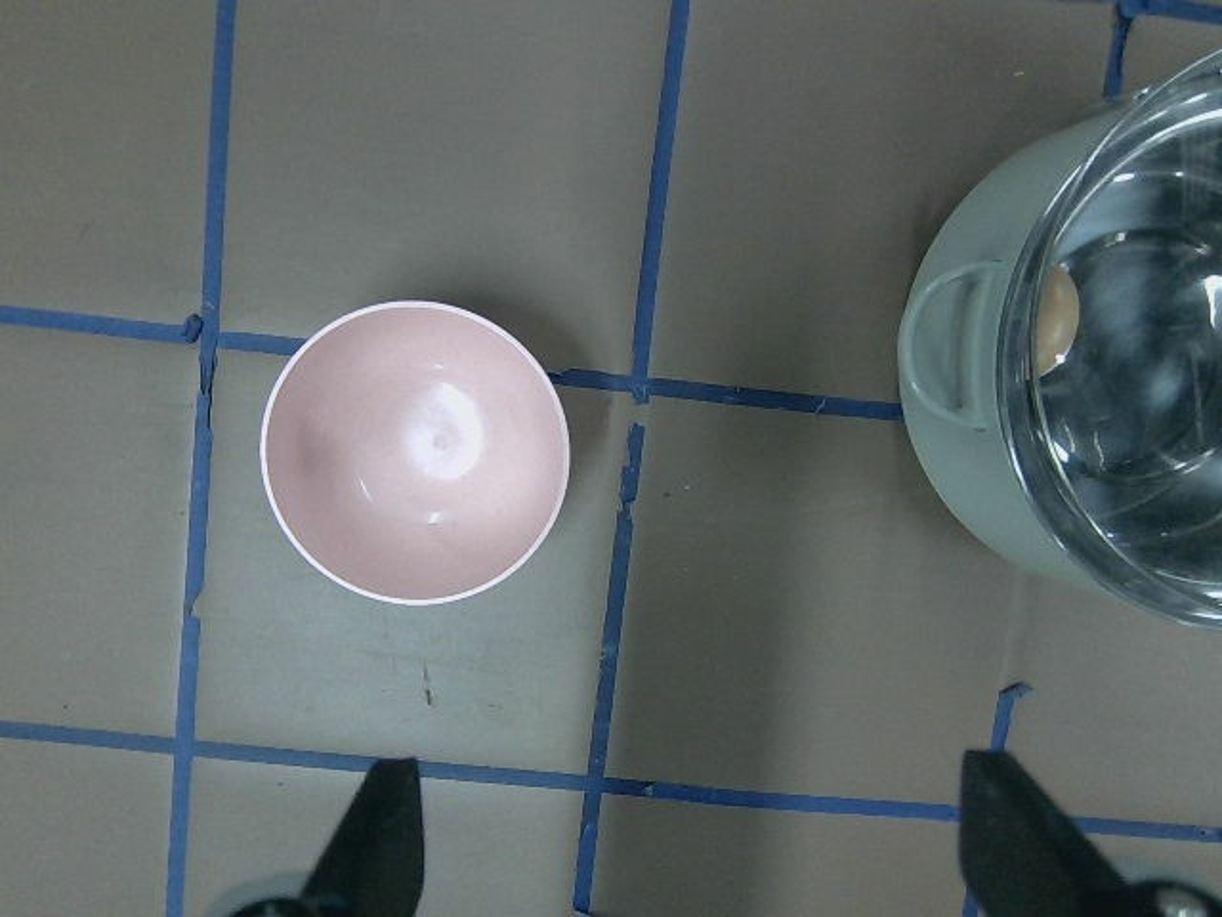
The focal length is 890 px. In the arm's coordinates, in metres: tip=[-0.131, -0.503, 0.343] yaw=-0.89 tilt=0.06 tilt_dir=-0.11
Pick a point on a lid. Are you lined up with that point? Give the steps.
Lid: pixel (1110, 352)
Going straight down, the gripper lands at: (616, 519)
Error right in the picture: about 0.257 m
Error up in the picture: about 0.089 m
Picture right, in the arm's axes = (cos(yaw), sin(yaw)) = (cos(-0.89), sin(-0.89)) = (0.629, -0.777)
Picture up, in the arm's axes = (-sin(yaw), cos(yaw)) = (0.777, 0.629)
Move = error right * picture right + error up * picture up = 0.257 * (0.629, -0.777) + 0.089 * (0.777, 0.629) = (0.231, -0.144) m
New position = tip + move = (-0.131, -0.503) + (0.231, -0.144) = (0.100, -0.647) m
Length of the move = sqrt(0.231^2 + (-0.144)^2) = 0.272 m
Lined up (within 0.02 m)? 0.272 >= 0.02, so no
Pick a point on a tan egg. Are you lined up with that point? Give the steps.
Tan egg: pixel (1058, 304)
Going straight down, the gripper lands at: (616, 519)
Error right in the picture: about 0.212 m
Error up in the picture: about 0.110 m
Picture right, in the arm's axes = (cos(yaw), sin(yaw)) = (cos(-0.89), sin(-0.89)) = (0.629, -0.777)
Picture up, in the arm's axes = (-sin(yaw), cos(yaw)) = (0.777, 0.629)
Move = error right * picture right + error up * picture up = 0.212 * (0.629, -0.777) + 0.110 * (0.777, 0.629) = (0.219, -0.096) m
New position = tip + move = (-0.131, -0.503) + (0.219, -0.096) = (0.088, -0.599) m
Length of the move = sqrt(0.219^2 + (-0.096)^2) = 0.239 m
Lined up (within 0.02 m)? 0.239 >= 0.02, so no
